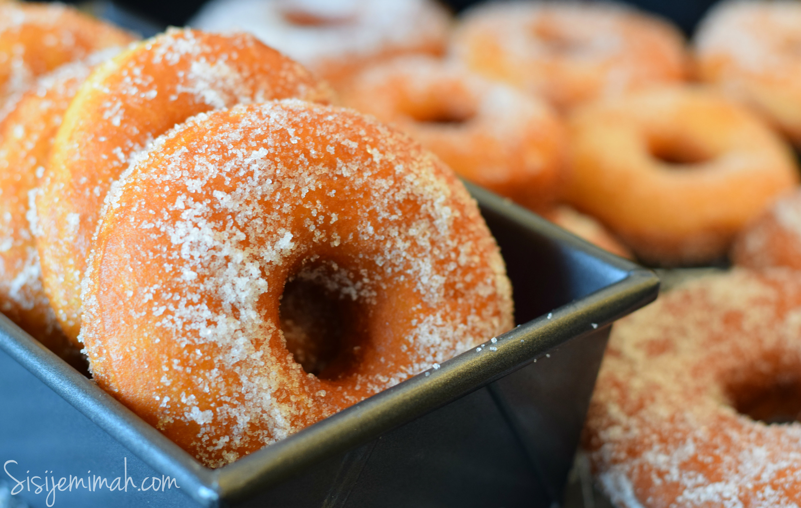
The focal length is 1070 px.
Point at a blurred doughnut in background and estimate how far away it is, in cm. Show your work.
Position in the image: (469, 125)
Edges: (364, 72), (564, 173)
Size in pixels = √((564 - 364)² + (173 - 72)²) = 224 px
Physical size ≈ 7.3 cm
Distance from the camera = focal length · physical size / size in pixels = 1070 · 7.3 / 224 = 34.9 cm
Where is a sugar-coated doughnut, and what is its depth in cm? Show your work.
Position in the image: (267, 237)
Edges: (82, 330), (479, 218)
Size in pixels = √((479 - 82)² + (330 - 218)²) = 412 px
Physical size ≈ 7.8 cm
Distance from the camera = focal length · physical size / size in pixels = 1070 · 7.8 / 412 = 20.3 cm
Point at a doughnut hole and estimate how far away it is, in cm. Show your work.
Position in the image: (321, 327)
Edges: (296, 275), (345, 377)
Size in pixels = √((345 - 296)² + (377 - 275)²) = 113 px
Physical size ≈ 2.4 cm
Distance from the camera = focal length · physical size / size in pixels = 1070 · 2.4 / 113 = 22.7 cm
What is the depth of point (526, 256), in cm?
24.4
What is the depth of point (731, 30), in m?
0.463
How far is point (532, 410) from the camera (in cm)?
22.1
